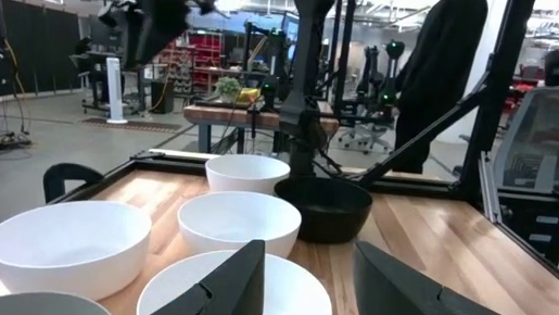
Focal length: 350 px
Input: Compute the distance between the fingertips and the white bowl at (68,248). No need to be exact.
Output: 17 in
